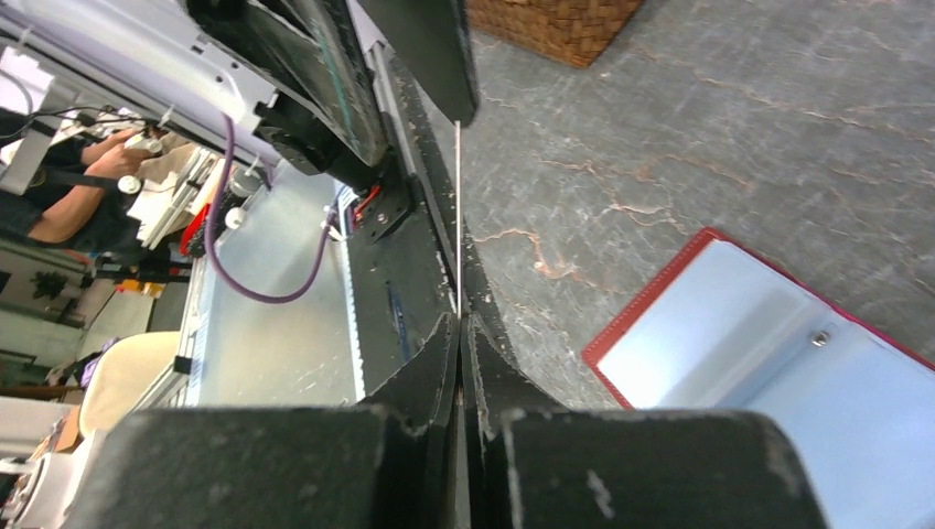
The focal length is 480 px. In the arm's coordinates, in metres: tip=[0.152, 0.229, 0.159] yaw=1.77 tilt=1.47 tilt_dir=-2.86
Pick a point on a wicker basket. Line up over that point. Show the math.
Wicker basket: pixel (566, 28)
Where the gripper would land: (648, 412)
Offset right in the image ~ 0.011 m (measured in the arm's xy plane; from this camera angle, the point appears left of the landing spot)
Offset up in the image ~ 0.276 m
Image right, in the arm's axes = (cos(yaw), sin(yaw)) = (cos(1.77), sin(1.77)) = (-0.198, 0.980)
Image up, in the arm's axes = (-sin(yaw), cos(yaw)) = (-0.980, -0.198)
Move = offset right * image right + offset up * image up = 0.011 * (-0.198, 0.980) + 0.276 * (-0.980, -0.198) = (-0.273, -0.044) m
Target = tip + move = (0.152, 0.229) + (-0.273, -0.044) = (-0.121, 0.185) m
Distance to move = sqrt((-0.273)**2 + (-0.044)**2) = 0.277 m
Lined up before the move (within 0.02 m)? 0.277 >= 0.02, so no
